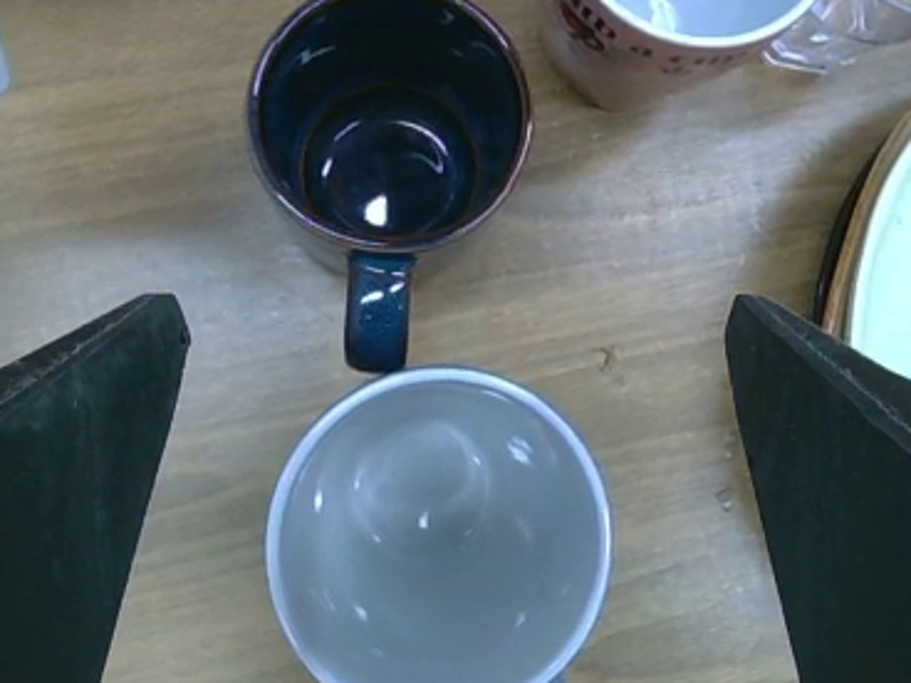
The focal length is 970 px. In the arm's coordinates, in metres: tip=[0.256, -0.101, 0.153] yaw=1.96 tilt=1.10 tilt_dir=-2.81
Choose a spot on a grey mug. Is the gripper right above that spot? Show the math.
Grey mug: at (441, 543)
Spot straight below the gripper: (419, 367)
Gap right in the picture ≈ 0.006 m
Gap up in the picture ≈ -0.048 m
Picture right, in the arm's axes = (cos(yaw), sin(yaw)) = (cos(1.96), sin(1.96)) = (-0.379, 0.925)
Picture up, in the arm's axes = (-sin(yaw), cos(yaw)) = (-0.925, -0.379)
Move = gap right × picture right + gap up × picture up = 0.006 × (-0.379, 0.925) + (-0.048) × (-0.925, -0.379) = (0.042, 0.024) m
Target = tip + move = (0.256, -0.101) + (0.042, 0.024) = (0.298, -0.077) m
Length of the move = √(0.042² + 0.024²) = 0.048 m
Lined up (within 0.02 m)? 0.048 ≥ 0.02, so no
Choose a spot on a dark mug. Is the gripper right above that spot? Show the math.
Dark mug: at (392, 112)
Spot straight below the gripper: (419, 367)
Gap right in the picture ≈ -0.010 m
Gap up in the picture ≈ 0.071 m
Picture right, in the arm's axes = (cos(yaw), sin(yaw)) = (cos(1.96), sin(1.96)) = (-0.379, 0.925)
Picture up, in the arm's axes = (-sin(yaw), cos(yaw)) = (-0.925, -0.379)
Move = gap right × picture right + gap up × picture up = -0.010 × (-0.379, 0.925) + 0.071 × (-0.925, -0.379) = (-0.062, -0.036) m
Target = tip + move = (0.256, -0.101) + (-0.062, -0.036) = (0.194, -0.137) m
Length of the move = √((-0.062)² + (-0.036)²) = 0.072 m
Lined up (within 0.02 m)? 0.072 ≥ 0.02, so no
